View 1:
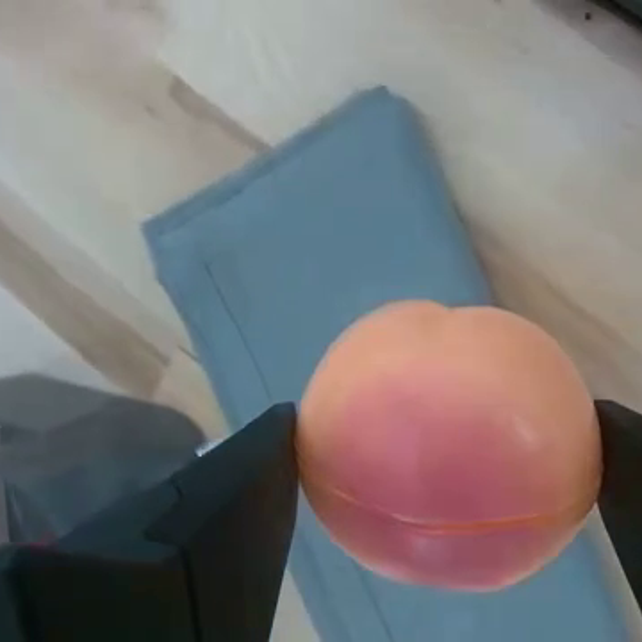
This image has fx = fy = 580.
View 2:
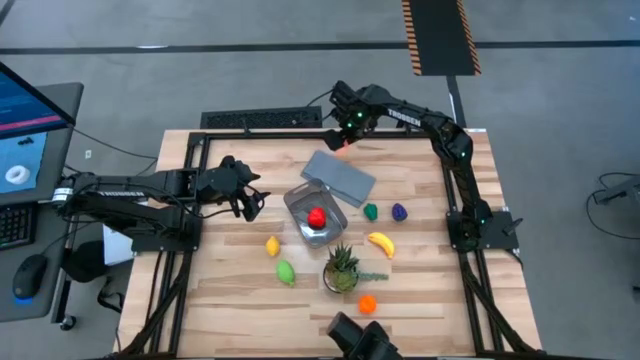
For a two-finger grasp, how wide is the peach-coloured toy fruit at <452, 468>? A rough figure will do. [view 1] 0.05 metres
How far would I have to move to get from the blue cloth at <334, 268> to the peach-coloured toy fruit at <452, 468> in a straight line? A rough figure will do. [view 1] 0.13 metres
